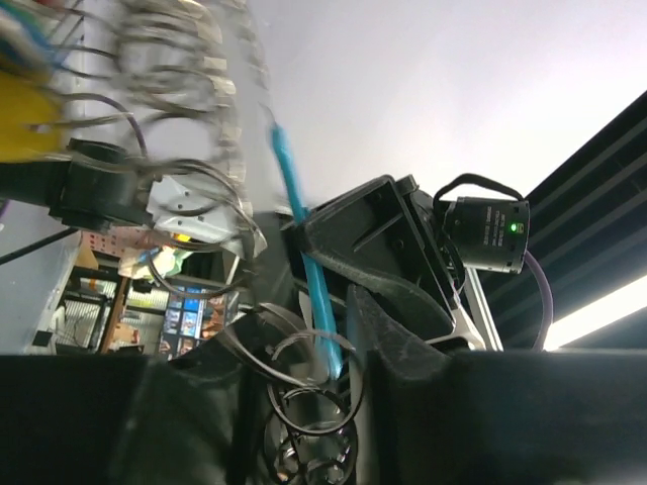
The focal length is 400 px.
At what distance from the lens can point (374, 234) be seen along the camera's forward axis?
0.204m

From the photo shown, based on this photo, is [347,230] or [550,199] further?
[550,199]

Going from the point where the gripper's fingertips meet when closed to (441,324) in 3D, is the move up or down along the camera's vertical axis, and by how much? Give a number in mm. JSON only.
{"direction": "down", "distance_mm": 28}

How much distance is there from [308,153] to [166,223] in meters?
0.419

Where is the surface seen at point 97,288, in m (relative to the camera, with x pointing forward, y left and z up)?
(3.411, 1.962, -0.385)

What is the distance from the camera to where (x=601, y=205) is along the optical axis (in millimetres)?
1934

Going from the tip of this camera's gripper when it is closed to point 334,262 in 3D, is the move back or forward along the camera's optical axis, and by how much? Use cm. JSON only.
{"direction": "forward", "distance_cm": 2.3}

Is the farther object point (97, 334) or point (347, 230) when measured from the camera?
point (97, 334)

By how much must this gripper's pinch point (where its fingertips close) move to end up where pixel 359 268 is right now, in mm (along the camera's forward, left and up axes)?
(34, -19, 6)

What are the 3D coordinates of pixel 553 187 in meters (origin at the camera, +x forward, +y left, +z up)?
(2.208, -1.290, 0.319)

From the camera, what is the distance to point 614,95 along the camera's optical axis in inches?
28.35

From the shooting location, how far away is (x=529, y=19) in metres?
0.608

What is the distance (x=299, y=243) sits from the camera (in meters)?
0.164

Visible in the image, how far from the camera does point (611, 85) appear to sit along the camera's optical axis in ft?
2.307

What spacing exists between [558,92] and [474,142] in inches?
6.43

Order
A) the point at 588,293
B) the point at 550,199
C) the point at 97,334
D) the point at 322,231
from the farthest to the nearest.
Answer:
the point at 97,334 > the point at 550,199 > the point at 588,293 > the point at 322,231

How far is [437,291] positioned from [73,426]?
0.684 feet

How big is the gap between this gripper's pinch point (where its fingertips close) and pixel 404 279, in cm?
6.9

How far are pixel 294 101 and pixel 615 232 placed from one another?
1.848m

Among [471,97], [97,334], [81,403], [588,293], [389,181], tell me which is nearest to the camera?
[81,403]

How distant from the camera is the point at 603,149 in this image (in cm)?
196.8

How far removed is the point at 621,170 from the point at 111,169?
7.282ft

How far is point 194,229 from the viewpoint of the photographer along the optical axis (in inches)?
17.83

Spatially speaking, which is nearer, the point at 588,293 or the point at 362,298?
the point at 362,298

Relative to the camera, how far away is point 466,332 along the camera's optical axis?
8.75 inches

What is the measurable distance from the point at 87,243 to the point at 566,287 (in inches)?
83.93

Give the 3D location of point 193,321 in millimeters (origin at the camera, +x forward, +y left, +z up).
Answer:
(3917, 1289, -770)
